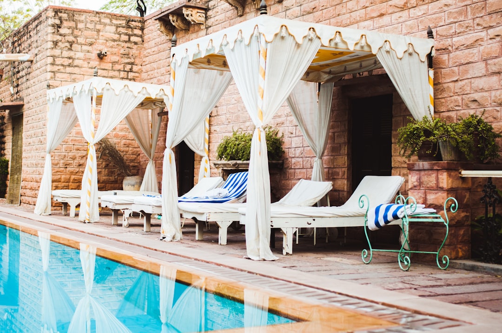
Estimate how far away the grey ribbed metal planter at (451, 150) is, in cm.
660.5
